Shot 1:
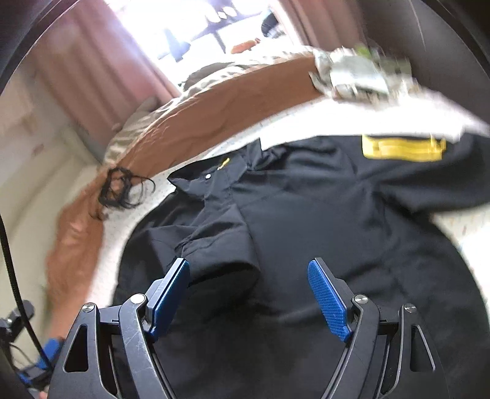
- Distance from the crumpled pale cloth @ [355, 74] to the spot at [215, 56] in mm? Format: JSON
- {"value_mm": 1847}
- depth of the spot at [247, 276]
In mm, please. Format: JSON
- {"value_mm": 204}
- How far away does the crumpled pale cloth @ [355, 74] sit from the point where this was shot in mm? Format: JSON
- {"value_mm": 397}
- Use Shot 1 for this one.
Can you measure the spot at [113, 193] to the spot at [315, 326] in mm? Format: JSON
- {"value_mm": 680}
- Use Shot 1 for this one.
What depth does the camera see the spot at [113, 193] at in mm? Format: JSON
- {"value_mm": 537}
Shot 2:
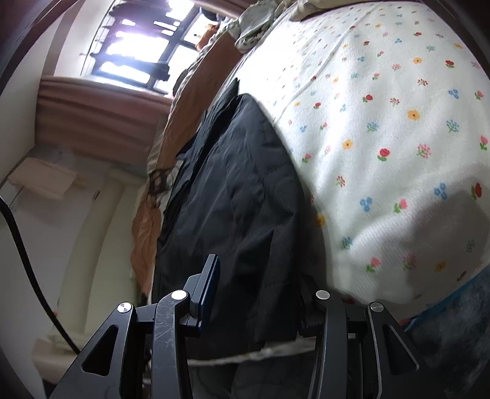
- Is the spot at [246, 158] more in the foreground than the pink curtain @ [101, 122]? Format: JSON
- {"value": true}
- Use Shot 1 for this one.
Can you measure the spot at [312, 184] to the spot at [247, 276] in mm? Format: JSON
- {"value_mm": 167}
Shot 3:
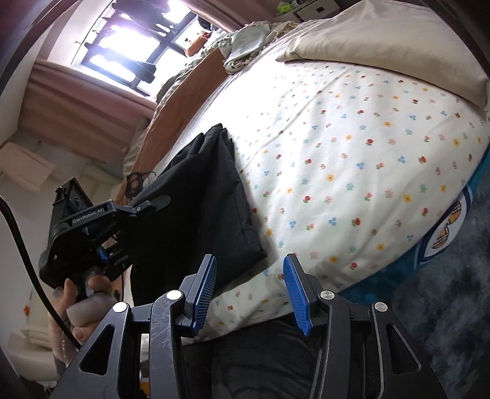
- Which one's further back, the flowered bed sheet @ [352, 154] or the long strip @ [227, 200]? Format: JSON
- {"value": "long strip"}
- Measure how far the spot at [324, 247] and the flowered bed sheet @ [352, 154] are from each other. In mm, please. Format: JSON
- {"value_mm": 94}
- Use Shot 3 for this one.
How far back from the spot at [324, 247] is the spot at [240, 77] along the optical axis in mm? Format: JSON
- {"value_mm": 402}
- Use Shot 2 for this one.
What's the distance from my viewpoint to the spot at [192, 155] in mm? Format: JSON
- {"value_mm": 548}
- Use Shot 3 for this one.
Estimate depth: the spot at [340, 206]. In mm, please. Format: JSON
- {"value_mm": 151}
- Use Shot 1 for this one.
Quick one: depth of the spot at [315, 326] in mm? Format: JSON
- {"value_mm": 150}
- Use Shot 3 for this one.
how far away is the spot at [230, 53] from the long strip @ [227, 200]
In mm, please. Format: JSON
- {"value_mm": 858}
